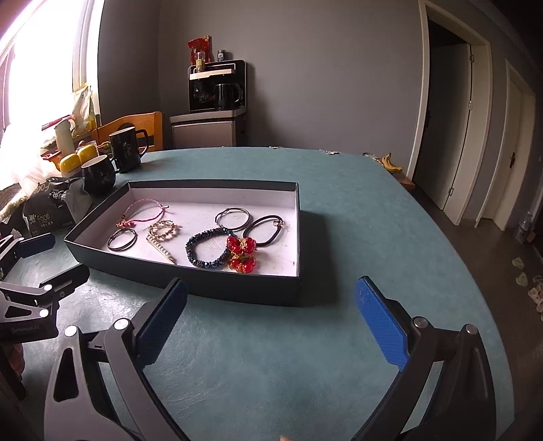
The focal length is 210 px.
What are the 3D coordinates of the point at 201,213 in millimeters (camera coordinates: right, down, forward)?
(-98, -14, 294)

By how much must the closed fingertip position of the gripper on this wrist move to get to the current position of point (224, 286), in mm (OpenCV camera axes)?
(-38, 16, 35)

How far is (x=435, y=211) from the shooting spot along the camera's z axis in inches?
67.95

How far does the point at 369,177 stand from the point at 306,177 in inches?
6.08

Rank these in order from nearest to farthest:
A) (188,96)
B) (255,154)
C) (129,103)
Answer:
(255,154), (129,103), (188,96)

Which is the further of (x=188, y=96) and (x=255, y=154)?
(x=188, y=96)

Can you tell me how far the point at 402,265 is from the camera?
0.685 ft

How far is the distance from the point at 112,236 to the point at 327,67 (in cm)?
147.2

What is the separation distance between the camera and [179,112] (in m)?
1.329

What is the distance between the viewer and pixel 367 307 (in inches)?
3.58

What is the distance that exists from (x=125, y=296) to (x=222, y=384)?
0.133 meters

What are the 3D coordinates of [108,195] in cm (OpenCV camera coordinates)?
(-35.5, -6.0, 36.1)

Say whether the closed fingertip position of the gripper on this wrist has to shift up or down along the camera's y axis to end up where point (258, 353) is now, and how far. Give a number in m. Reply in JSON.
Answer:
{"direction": "down", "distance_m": 0.064}

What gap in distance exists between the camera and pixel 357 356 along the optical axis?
13.0cm

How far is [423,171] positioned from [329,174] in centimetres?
214.5

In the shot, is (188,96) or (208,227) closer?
(208,227)

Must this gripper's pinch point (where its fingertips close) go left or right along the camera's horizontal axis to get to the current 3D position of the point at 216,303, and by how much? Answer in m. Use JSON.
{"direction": "left", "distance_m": 0.048}

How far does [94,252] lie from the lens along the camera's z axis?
168mm

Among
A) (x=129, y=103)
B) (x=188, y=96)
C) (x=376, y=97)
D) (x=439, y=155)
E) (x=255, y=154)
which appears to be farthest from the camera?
(x=439, y=155)

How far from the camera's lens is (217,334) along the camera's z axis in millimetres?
149

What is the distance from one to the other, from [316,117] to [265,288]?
1403 millimetres

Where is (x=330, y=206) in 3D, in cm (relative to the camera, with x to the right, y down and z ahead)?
(9.6, -2.5, 31.6)

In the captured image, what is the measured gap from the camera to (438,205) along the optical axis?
1.826 metres

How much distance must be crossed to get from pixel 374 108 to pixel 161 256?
5.069ft

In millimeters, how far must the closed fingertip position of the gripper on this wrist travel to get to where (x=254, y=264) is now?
83

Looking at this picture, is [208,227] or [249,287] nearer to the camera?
[249,287]

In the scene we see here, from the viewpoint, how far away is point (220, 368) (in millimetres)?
125
